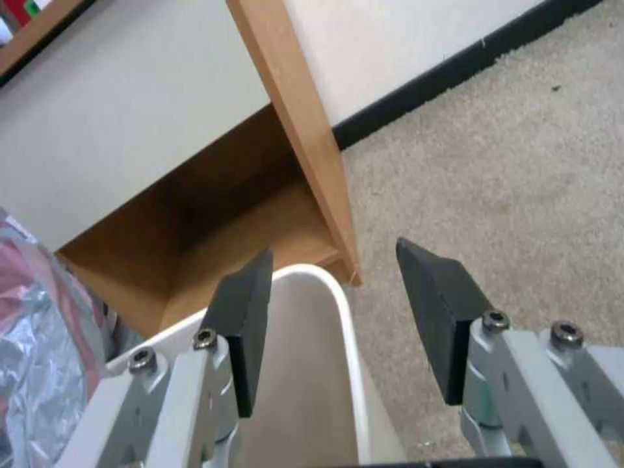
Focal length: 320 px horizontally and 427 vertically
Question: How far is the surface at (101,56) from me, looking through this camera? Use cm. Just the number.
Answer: 33.8

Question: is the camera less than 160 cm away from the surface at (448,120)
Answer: yep

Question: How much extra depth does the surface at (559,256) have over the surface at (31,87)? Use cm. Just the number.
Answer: 8.0

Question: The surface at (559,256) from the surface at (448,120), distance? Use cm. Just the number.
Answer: 31.2

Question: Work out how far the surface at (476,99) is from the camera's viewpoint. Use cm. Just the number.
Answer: 65.6

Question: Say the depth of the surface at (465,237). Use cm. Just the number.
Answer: 50.2

